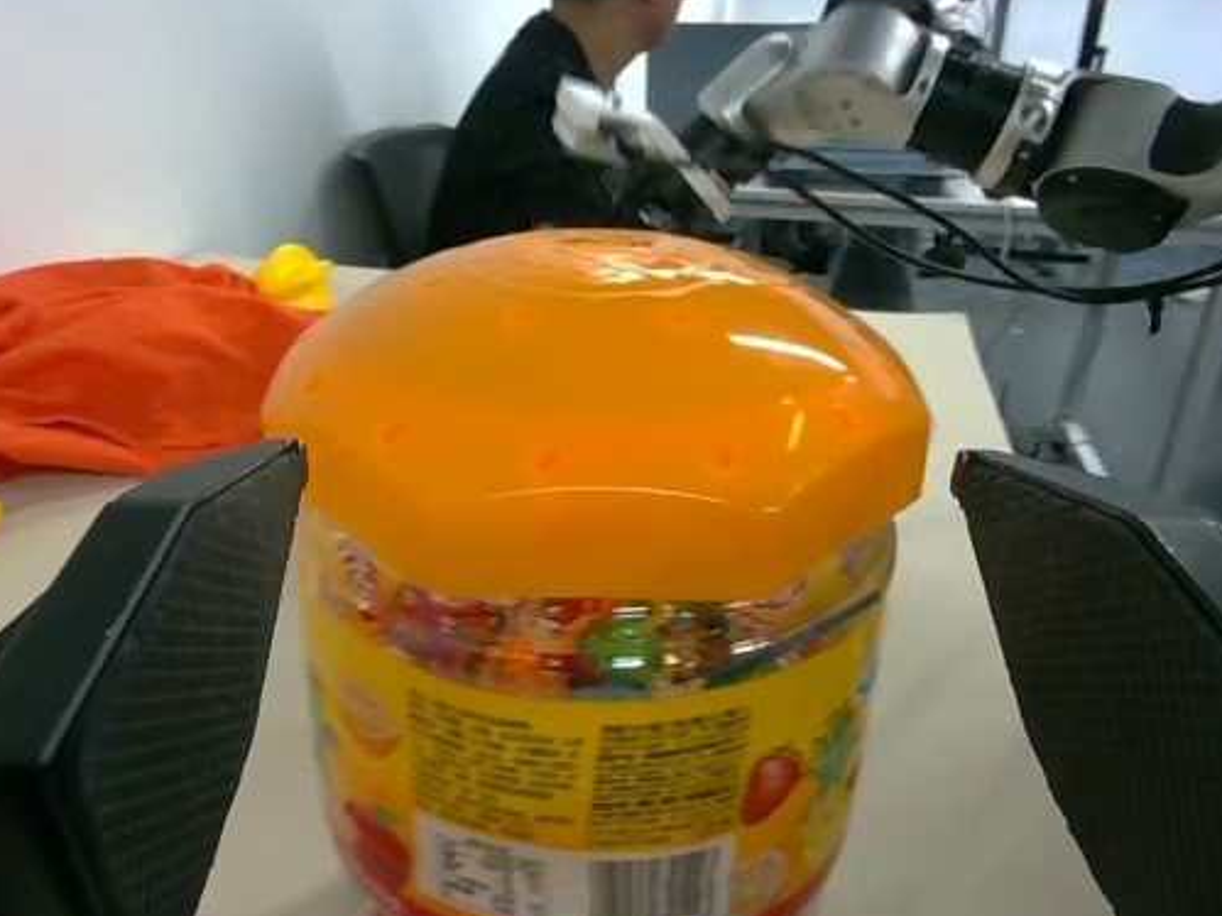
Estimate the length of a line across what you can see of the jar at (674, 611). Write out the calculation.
Actual size ≈ 10.6 cm
Edge pixels: (304, 611), (880, 611)
Apparent size = 880 - 304 = 576 px
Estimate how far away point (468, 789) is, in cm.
16.8
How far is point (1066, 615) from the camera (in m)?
0.081
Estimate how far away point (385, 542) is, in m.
0.152
